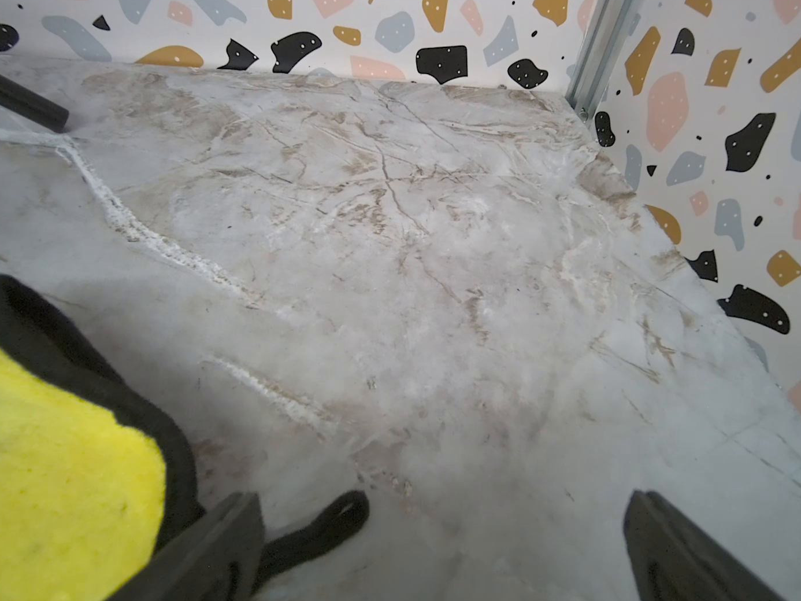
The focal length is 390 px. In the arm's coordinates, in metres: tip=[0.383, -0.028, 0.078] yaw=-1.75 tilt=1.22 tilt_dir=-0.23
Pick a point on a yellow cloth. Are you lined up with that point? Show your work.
Yellow cloth: pixel (33, 486)
Spot straight below the gripper: (424, 567)
Gap right in the picture ~ -0.126 m
Gap up in the picture ~ 0.013 m
Picture right, in the arm's axes = (cos(yaw), sin(yaw)) = (cos(-1.75), sin(-1.75)) = (-0.178, -0.984)
Picture up, in the arm's axes = (-sin(yaw), cos(yaw)) = (0.984, -0.178)
Move = gap right * picture right + gap up * picture up = -0.126 * (-0.178, -0.984) + 0.013 * (0.984, -0.178) = (0.035, 0.122) m
New position = tip + move = (0.383, -0.028) + (0.035, 0.122) = (0.418, 0.094) m
Length of the move = sqrt(0.035**2 + 0.122**2) = 0.127 m
Lined up (within 0.02 m)? 0.127 >= 0.02, so no
